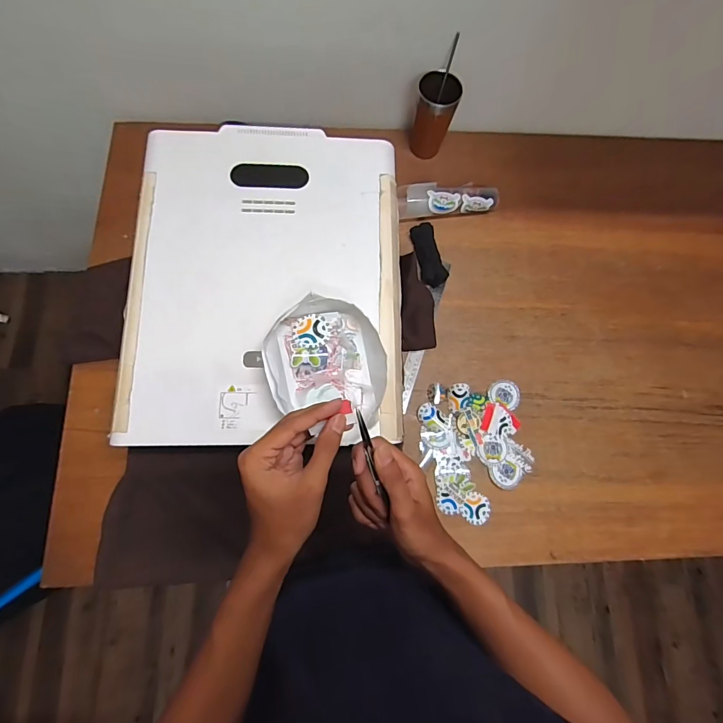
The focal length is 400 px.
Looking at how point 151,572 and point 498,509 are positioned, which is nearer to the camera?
point 151,572

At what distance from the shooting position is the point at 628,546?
0.73 m

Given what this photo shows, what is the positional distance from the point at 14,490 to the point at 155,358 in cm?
106.1

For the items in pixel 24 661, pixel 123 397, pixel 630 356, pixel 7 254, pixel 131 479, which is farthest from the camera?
pixel 7 254

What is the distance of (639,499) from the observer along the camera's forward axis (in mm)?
738

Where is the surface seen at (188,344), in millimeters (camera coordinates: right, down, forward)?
(-249, -25, 579)

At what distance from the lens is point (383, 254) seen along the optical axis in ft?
2.06

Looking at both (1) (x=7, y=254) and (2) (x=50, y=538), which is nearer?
(2) (x=50, y=538)

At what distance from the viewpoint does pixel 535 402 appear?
76.5cm

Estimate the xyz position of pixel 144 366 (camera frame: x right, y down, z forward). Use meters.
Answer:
(-0.308, 0.007, 0.571)

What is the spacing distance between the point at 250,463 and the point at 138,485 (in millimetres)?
395

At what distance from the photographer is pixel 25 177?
59.29 inches

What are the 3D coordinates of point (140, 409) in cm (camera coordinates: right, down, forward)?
(-30.6, 6.6, 55.8)

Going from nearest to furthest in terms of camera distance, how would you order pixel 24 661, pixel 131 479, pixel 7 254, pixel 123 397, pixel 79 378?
pixel 123 397
pixel 131 479
pixel 79 378
pixel 24 661
pixel 7 254

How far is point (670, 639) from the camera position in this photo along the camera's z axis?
1430mm

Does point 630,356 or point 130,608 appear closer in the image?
point 630,356

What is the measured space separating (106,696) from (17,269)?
5.142 ft

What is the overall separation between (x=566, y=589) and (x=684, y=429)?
928mm

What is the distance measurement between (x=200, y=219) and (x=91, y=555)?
59.1cm

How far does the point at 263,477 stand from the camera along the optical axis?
0.33 m

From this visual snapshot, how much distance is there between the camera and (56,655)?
4.216 ft

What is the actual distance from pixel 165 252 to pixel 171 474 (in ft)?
1.12

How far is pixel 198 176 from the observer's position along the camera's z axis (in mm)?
637
